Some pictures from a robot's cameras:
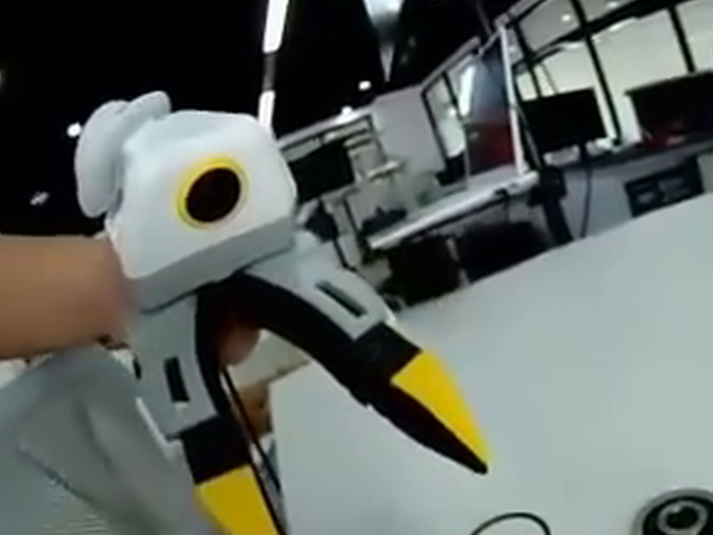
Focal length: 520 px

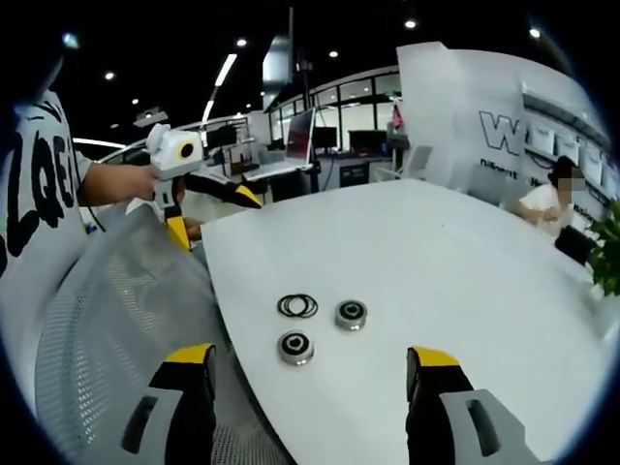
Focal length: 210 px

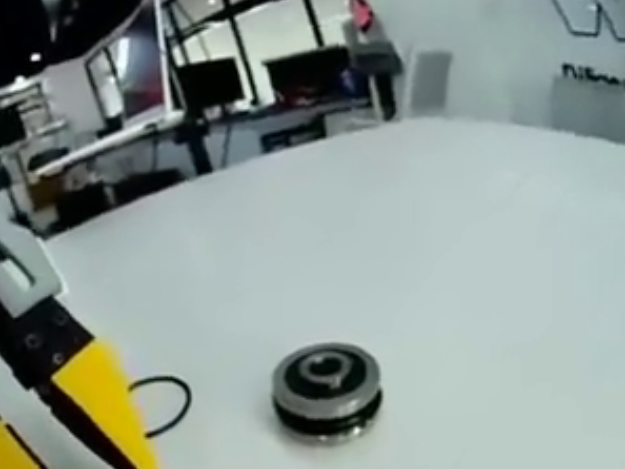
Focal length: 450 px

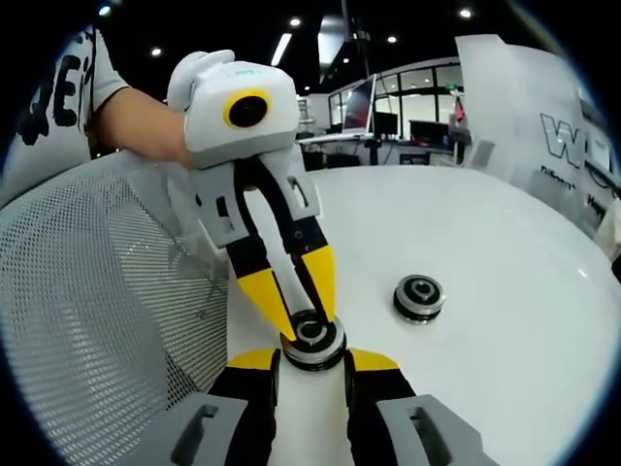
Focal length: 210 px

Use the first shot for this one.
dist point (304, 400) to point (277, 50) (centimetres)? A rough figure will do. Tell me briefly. Close to 346 cm.
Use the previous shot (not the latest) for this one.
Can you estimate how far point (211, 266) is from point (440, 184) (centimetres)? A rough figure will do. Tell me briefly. It's about 29 cm.
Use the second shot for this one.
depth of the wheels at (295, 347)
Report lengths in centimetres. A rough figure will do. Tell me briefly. 21 cm, roughly.
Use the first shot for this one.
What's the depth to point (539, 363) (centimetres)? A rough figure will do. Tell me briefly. About 38 cm from the camera.
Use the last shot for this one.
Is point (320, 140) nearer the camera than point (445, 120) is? yes
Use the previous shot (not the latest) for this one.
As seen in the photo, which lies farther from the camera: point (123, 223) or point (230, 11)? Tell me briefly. Farther: point (230, 11)
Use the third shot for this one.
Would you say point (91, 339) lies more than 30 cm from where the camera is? no
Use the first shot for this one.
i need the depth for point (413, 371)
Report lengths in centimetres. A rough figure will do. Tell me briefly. 19 cm or so.
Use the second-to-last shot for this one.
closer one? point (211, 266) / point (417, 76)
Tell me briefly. Point (211, 266), I think.
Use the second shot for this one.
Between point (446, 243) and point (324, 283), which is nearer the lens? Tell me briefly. Point (324, 283).
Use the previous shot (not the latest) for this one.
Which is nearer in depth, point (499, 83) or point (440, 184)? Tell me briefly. Pretty sure it's point (440, 184).
